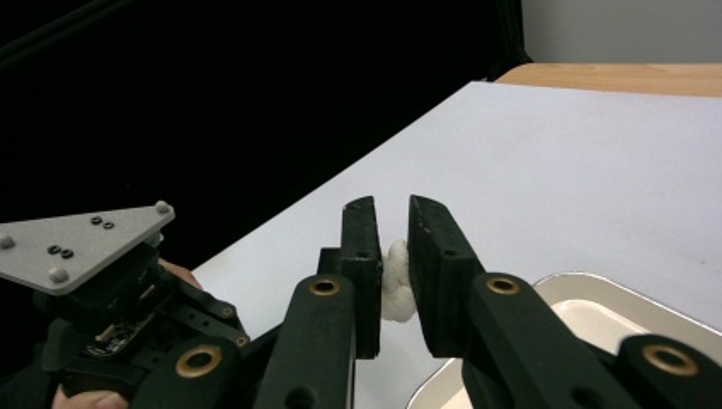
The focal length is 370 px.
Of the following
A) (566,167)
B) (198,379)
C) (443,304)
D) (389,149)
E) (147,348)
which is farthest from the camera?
(389,149)

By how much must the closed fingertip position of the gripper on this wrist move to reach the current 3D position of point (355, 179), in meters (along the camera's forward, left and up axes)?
(0.371, 0.016, 0.038)

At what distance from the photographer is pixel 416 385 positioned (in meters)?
0.231

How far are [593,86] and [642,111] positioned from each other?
0.342 ft

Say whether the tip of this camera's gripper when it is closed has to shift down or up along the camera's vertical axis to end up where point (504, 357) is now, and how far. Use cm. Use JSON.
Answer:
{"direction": "down", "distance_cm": 1.7}

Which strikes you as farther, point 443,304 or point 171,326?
point 171,326

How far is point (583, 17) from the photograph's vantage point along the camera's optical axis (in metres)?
0.859

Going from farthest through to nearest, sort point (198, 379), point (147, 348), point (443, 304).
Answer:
point (147, 348) > point (443, 304) > point (198, 379)

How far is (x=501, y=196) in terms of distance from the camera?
1.095ft

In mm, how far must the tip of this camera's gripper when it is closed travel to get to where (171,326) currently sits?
158

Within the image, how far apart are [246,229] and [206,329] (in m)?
0.947

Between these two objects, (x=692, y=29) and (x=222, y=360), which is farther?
(x=692, y=29)

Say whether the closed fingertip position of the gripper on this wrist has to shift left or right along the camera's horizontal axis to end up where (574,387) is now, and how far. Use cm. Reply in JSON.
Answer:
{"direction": "right", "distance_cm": 1.9}

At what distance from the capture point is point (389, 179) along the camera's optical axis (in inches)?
17.50

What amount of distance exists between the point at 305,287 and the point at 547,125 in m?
0.394

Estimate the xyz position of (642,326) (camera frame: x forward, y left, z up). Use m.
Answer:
(0.198, -0.153, -0.066)

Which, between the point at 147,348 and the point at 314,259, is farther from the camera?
the point at 314,259

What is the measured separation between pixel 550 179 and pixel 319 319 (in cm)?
31.6

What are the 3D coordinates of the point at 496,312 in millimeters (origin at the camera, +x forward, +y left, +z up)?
(62, -23, -18)

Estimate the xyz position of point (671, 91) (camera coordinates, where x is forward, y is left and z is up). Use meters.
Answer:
(0.357, -0.303, 0.110)

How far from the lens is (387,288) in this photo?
9.7cm

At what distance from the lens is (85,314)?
6.58 inches

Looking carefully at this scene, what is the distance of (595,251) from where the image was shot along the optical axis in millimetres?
250

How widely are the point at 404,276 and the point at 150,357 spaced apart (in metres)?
0.160

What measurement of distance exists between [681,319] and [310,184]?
1.011 meters

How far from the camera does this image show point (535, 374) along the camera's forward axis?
0.050 metres

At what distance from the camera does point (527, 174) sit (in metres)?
0.342
